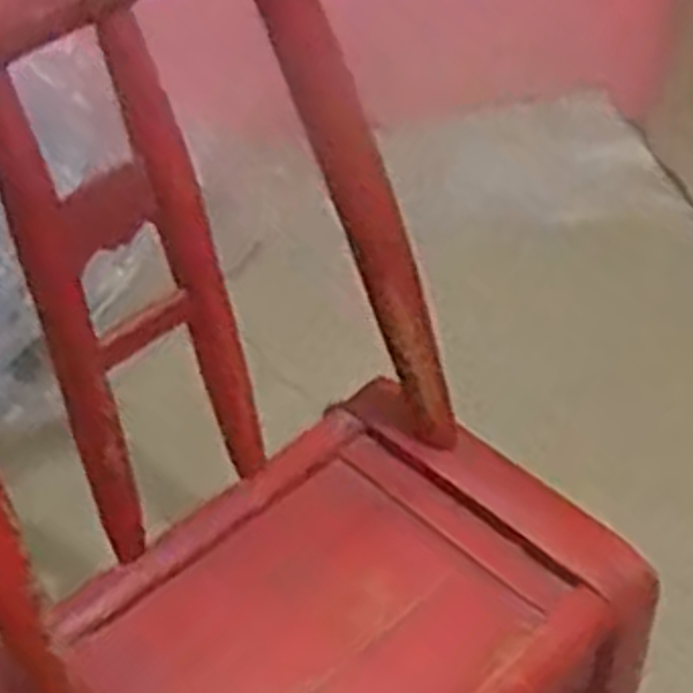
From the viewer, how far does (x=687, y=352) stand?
1.439 metres

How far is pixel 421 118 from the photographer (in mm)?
1522

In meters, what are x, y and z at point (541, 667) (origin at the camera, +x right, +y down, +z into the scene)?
(0.118, 0.194, 0.764)

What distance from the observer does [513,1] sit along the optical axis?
155.6 centimetres

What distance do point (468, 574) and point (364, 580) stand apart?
0.071 meters

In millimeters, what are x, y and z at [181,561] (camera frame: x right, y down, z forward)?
(-107, 141, 811)

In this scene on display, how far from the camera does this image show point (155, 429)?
46.91 inches

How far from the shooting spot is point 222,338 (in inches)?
33.08

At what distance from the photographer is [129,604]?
787mm

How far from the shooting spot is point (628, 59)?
1.751 m

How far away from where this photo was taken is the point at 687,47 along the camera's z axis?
4.948 feet

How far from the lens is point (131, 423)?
1.165 m

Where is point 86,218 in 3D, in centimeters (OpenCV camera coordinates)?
(-15.2, -7.4, 73.7)
